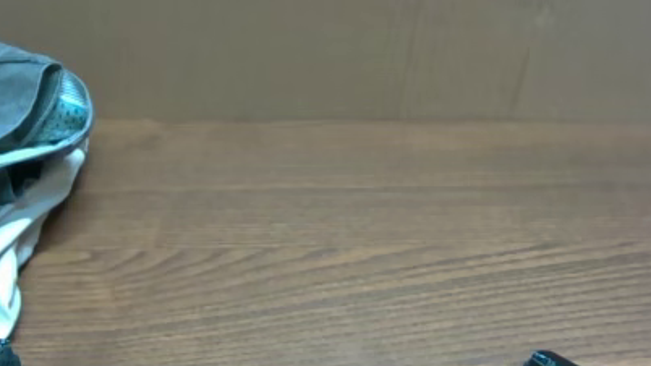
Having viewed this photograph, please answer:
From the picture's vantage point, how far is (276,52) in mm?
579

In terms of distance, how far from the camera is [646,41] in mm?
658

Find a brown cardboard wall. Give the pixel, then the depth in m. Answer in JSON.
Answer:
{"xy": [402, 4], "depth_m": 0.577}

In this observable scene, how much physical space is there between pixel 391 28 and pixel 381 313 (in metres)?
0.348

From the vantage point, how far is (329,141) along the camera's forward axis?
1.913 ft

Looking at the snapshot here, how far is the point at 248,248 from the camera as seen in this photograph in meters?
0.404

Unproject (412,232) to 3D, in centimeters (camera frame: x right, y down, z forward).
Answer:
(7.0, 4.1, 44.5)

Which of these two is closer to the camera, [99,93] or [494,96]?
[99,93]

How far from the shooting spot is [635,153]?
626 mm

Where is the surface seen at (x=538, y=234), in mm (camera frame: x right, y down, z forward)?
(178, 43, 461)

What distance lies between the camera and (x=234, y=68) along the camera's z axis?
1.905 feet

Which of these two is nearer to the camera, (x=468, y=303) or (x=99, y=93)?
(x=468, y=303)

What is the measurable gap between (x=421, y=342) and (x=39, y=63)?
0.316 metres

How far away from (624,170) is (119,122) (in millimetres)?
552

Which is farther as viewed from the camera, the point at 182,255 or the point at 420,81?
the point at 420,81

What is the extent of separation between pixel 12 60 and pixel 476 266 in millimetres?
374

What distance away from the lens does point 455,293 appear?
382 millimetres

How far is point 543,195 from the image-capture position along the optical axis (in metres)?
0.522
